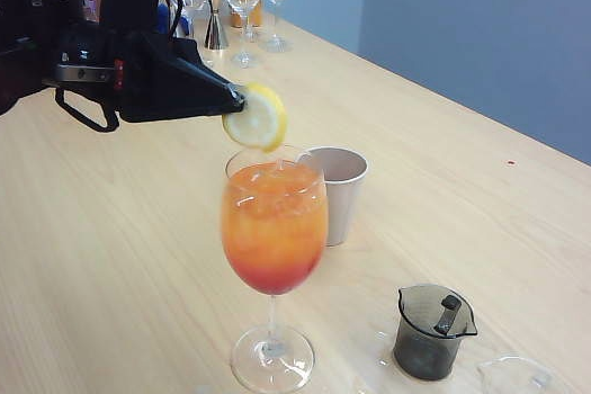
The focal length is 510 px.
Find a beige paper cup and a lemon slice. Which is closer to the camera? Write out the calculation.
Beige paper cup: at (343, 166), depth ≈ 57.2 cm
Lemon slice: at (259, 126), depth ≈ 34.8 cm
Compare the depths: 34.8 < 57.2
Closer to the camera: lemon slice
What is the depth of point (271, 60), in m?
1.040
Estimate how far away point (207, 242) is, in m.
0.586
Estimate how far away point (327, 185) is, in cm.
51.8
